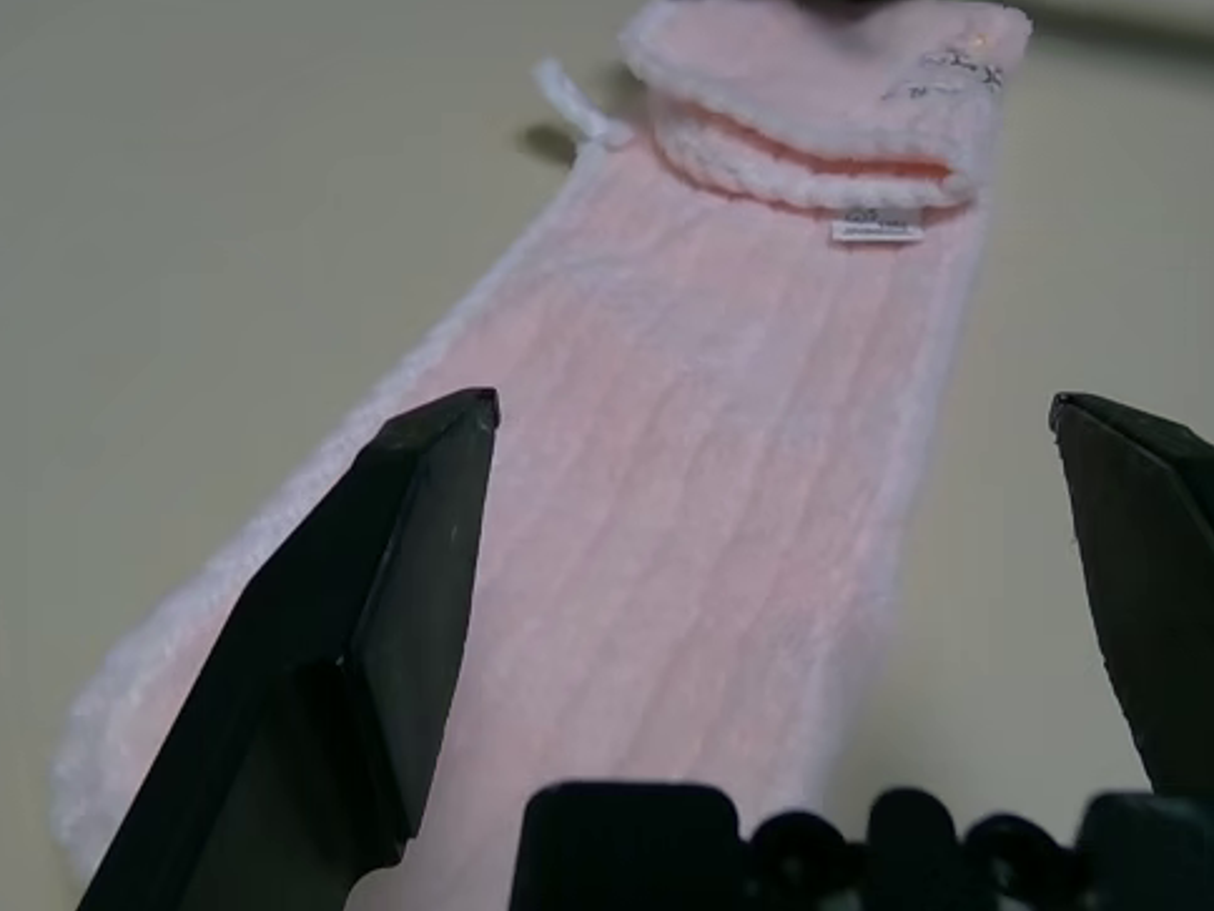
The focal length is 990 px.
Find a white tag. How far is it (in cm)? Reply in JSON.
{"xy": [864, 224], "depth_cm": 28.6}
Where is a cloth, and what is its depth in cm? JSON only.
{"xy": [718, 375], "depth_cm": 23.5}
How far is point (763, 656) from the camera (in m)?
0.181
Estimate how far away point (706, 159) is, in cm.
29.9
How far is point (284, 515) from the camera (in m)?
0.208
